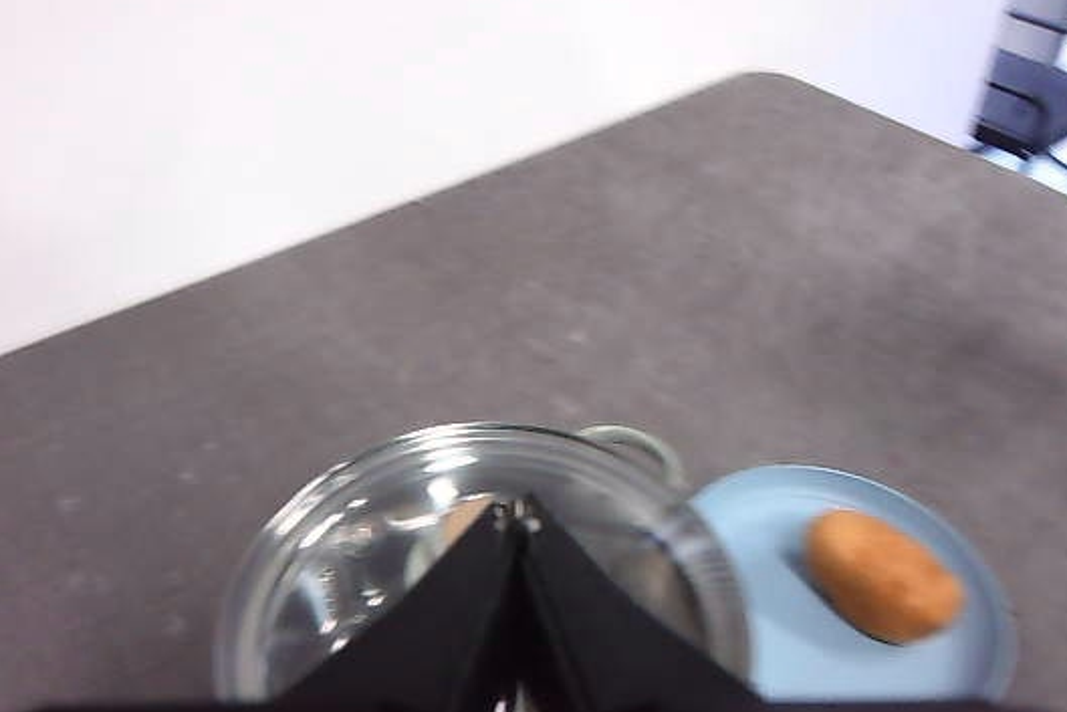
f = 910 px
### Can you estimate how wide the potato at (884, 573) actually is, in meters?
0.065 meters

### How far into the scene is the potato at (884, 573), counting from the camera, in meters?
0.534 meters

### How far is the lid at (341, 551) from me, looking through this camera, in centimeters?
46.7 centimeters

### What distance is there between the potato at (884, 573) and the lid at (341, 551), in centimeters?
31.1 centimeters

